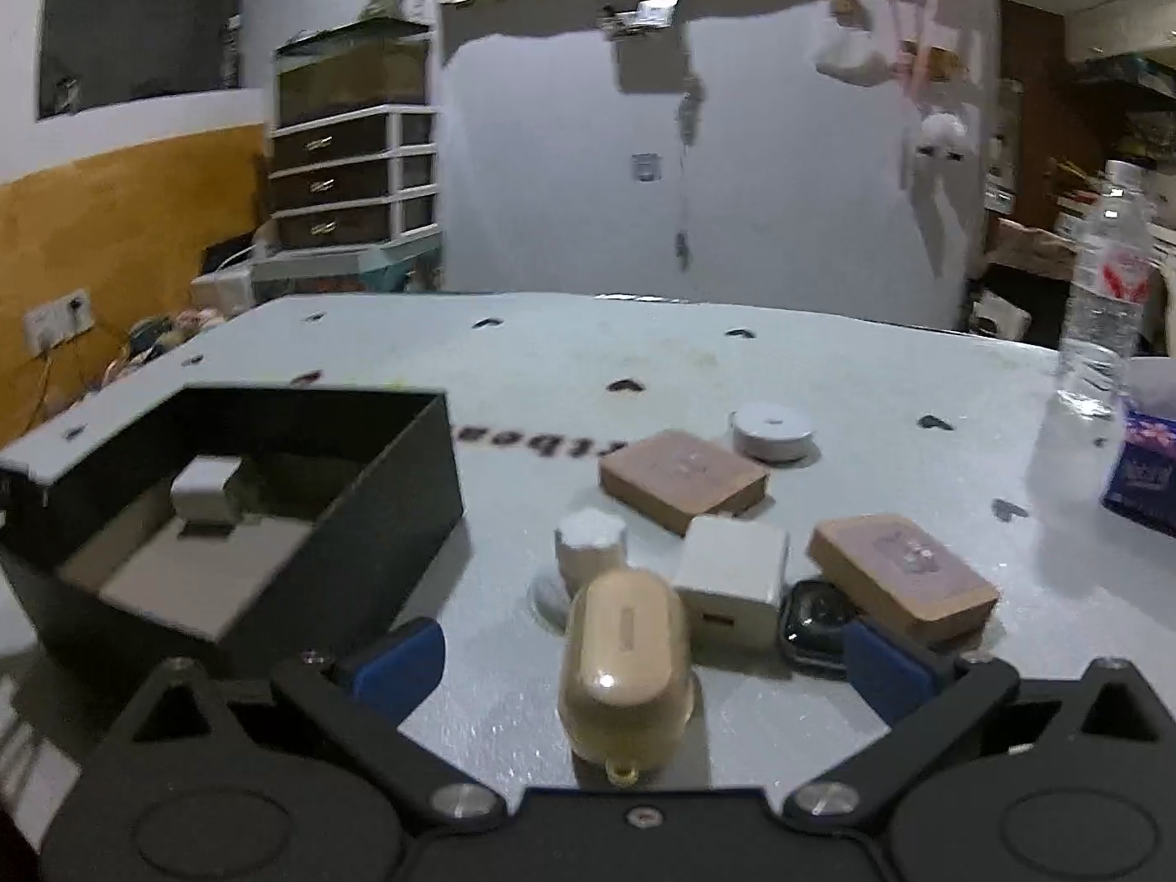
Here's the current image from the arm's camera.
> Using the box @ (387, 491) as the anchor, say whether the white cube charger @ (733, 583) is right or left of it in the image.
right
> Across the image, toward the white round puck @ (775, 433), which way does the small white cap @ (592, 549) need to go? Left or right?
right
> Seen from the camera, does the small white cap @ (592, 549) appear farther or closer than the white round puck @ (775, 433)?
closer
